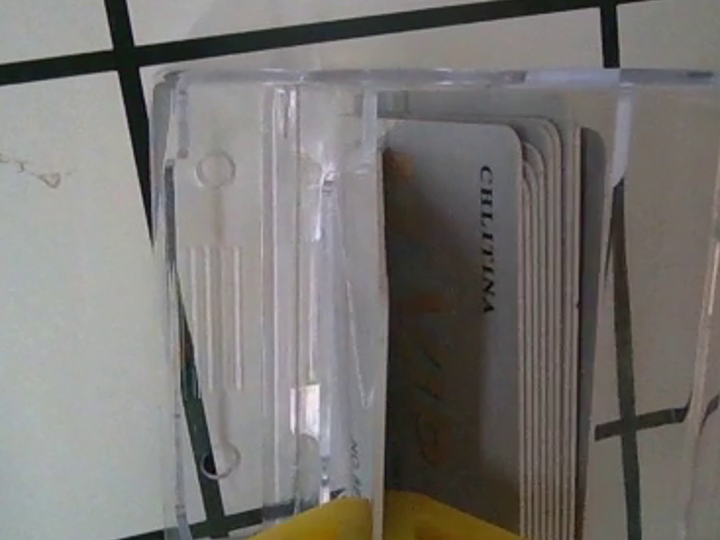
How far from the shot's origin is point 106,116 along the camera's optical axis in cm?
14.5

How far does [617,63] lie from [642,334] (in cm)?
6.3

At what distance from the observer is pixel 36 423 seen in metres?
0.156

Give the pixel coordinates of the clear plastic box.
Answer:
(257, 281)

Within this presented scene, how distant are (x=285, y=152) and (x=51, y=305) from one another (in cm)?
5.5

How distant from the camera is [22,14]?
138 mm

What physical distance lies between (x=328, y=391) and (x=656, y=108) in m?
0.097

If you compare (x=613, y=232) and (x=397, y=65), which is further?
(x=613, y=232)

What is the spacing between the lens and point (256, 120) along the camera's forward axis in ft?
0.496

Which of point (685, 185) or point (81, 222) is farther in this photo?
point (685, 185)

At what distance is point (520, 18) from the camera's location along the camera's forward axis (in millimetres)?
159

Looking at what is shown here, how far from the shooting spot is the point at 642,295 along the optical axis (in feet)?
0.593

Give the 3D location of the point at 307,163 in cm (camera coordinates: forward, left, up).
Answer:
(15.5, 1.1, 2.1)

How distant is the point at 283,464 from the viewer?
169 mm

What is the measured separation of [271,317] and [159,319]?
0.023 m

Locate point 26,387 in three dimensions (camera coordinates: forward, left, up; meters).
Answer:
(0.154, 0.066, -0.023)

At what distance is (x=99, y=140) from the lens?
14.6cm
